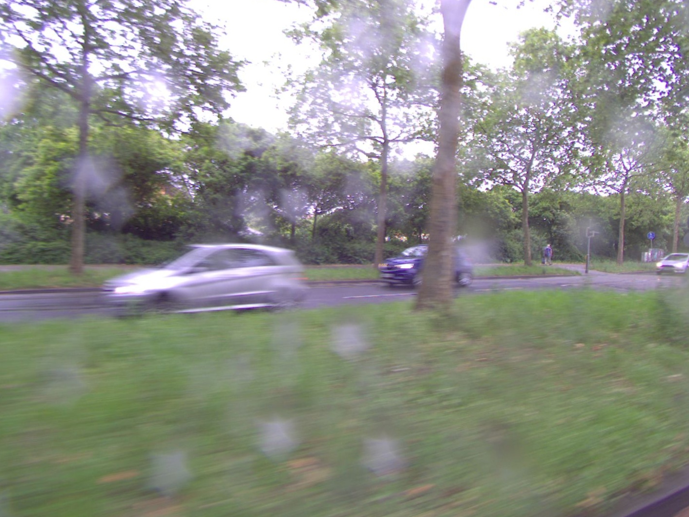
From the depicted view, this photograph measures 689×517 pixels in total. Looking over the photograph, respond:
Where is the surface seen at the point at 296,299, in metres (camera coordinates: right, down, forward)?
(-1.14, 0.93, 11.37)

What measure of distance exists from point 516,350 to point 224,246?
2186cm

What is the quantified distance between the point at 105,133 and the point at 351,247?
47.1ft

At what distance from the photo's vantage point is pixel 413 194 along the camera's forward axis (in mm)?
33734

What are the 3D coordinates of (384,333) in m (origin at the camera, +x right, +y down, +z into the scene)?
(0.49, 0.89, 5.94)

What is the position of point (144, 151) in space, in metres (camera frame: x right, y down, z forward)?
(-9.32, -4.80, 22.08)

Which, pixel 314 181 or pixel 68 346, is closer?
pixel 68 346

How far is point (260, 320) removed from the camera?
7721 millimetres

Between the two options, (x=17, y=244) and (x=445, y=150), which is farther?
(x=17, y=244)

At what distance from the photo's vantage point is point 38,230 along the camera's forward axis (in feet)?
72.1

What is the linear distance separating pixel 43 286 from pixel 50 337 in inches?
357

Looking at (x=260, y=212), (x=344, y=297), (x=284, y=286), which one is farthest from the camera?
(x=260, y=212)

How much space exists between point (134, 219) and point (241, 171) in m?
13.4

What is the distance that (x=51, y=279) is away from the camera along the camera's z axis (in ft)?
49.3

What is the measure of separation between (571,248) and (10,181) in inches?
1682

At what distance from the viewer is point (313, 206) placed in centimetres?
3147

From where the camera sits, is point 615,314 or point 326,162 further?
point 326,162

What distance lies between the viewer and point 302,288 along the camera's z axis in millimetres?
11502

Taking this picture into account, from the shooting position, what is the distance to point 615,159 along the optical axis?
3561 centimetres

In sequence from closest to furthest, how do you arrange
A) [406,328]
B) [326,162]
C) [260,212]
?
[406,328] → [260,212] → [326,162]

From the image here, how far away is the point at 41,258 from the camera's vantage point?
785 inches

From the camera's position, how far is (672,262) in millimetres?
33806

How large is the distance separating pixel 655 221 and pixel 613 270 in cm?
2009
